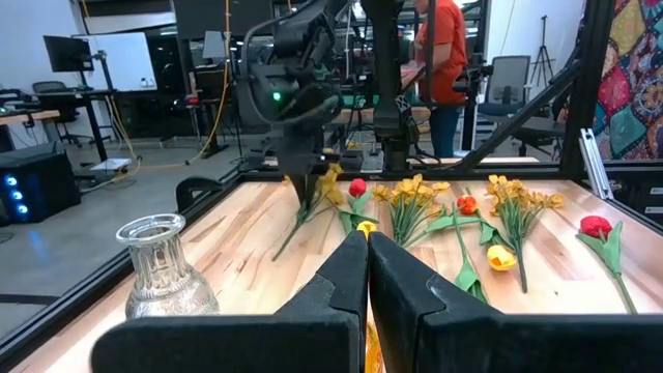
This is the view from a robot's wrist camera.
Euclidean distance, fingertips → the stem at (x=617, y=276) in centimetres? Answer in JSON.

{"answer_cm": 43.0}

